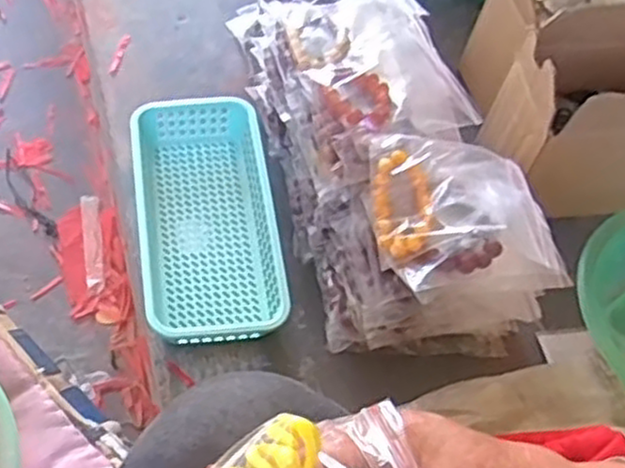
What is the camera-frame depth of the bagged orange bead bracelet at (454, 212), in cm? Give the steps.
Opposite edges: (366, 203), (520, 203)
Physical size parallel to the image plane ≈ 12.7 cm
Apparent size = 520 - 366 = 154 px
Focal length ≈ 740 px
Depth = focal length * physical size / apparent size = 740 * 12.7 / 154 = 61.0 cm
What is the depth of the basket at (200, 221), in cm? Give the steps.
Opposite edges: (197, 99), (221, 342)
Physical size parallel to the image plane ≈ 24.2 cm
Apparent size = sqrt((221 - 197)^2 + (342 - 99)^2) = 244 px
Depth = focal length * physical size / apparent size = 740 * 24.2 / 244 = 73.4 cm
